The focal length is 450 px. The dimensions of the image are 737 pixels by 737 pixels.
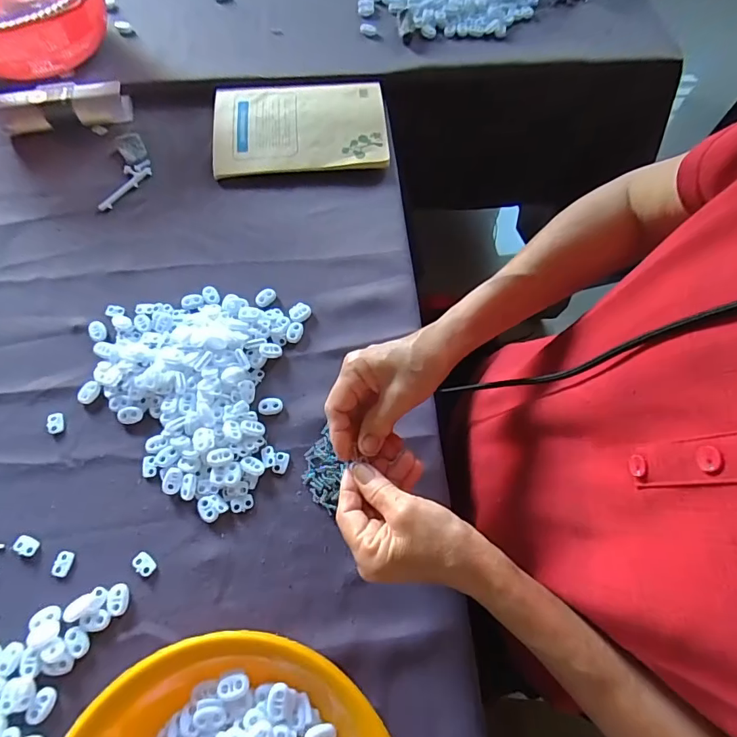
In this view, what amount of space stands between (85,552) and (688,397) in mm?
452

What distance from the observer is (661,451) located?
0.247 metres

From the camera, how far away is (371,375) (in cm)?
33.7

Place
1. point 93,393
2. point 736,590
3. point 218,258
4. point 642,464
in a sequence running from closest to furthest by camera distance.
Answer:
point 736,590 < point 642,464 < point 93,393 < point 218,258

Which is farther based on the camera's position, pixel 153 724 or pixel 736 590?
pixel 153 724

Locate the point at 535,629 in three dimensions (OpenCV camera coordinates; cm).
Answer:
(10.4, 16.3, 28.1)

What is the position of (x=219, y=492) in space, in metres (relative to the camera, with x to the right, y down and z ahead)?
(-0.131, 0.109, 0.394)

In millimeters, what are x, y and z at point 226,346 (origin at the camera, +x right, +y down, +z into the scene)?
(-135, -21, 429)

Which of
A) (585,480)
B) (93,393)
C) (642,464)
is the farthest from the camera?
(93,393)

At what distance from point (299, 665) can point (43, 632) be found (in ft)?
0.679

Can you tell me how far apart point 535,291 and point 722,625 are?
249 mm

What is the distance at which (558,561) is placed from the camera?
309mm

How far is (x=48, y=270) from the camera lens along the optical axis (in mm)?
492

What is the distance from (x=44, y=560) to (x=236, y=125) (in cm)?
50.3

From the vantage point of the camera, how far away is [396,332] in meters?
0.459

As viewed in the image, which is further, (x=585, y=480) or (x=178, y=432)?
(x=178, y=432)

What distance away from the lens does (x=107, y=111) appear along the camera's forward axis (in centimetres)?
56.7

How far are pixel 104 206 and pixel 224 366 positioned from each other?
27.3cm

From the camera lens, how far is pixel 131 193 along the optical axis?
0.534 m

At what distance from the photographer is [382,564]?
0.291 metres

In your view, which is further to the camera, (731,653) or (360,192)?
(360,192)

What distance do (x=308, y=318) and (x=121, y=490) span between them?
23.2cm

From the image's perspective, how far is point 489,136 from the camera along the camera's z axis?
0.665 meters
